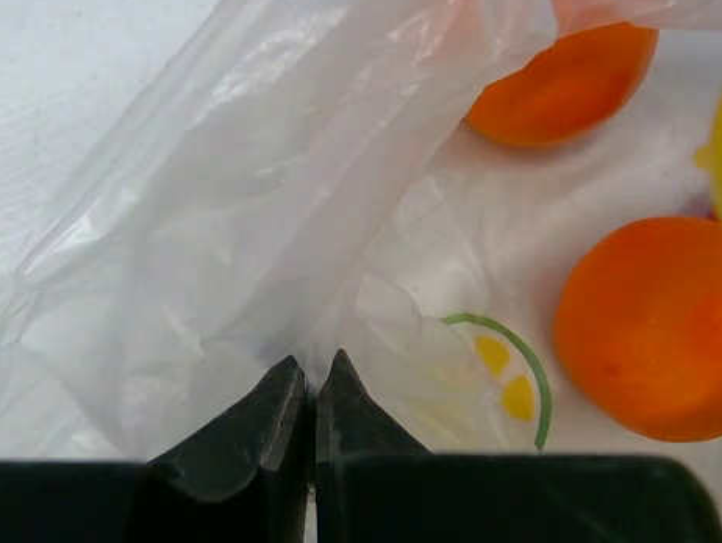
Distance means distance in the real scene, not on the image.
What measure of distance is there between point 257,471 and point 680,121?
275mm

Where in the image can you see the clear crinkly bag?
[207,233]

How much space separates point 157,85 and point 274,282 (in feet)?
0.28

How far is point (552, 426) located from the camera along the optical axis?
9.05 inches

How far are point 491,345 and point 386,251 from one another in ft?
0.17

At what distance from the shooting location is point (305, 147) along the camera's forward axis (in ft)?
0.76

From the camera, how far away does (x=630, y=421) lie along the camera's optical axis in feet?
0.64

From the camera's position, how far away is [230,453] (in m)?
0.08

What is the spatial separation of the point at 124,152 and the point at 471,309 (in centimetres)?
13.9

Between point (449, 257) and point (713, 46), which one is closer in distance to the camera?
point (449, 257)

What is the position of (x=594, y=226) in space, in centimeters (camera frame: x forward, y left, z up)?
(25.6, -9.6, 1.9)

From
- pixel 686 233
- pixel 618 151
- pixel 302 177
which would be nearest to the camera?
pixel 686 233

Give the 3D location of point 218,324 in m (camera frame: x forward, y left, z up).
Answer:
(0.209, 0.049, -0.018)

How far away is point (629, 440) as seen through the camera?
0.776ft

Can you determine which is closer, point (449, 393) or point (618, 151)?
point (449, 393)

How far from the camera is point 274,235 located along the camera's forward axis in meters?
0.22

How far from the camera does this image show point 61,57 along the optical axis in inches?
8.48

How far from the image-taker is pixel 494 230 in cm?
24.5
